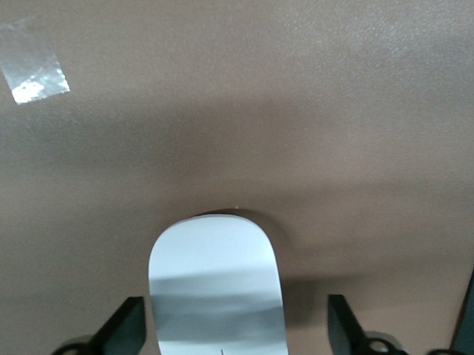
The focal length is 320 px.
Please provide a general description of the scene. A smooth white object with a rounded end lies on a brownish-grey surface, with a shadow falling across its lower part. Dark gripper parts are visible along the bottom edge, and a shiny, transparent patch is in the upper left corner.
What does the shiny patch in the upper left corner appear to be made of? It appears to be made of clear, glossy plastic, similar to adhesive tape.
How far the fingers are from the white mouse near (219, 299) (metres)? 0.023 m
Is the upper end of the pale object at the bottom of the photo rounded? Yes, it is rounded.
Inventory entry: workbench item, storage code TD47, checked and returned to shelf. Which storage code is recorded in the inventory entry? The recorded storage code is TD47.
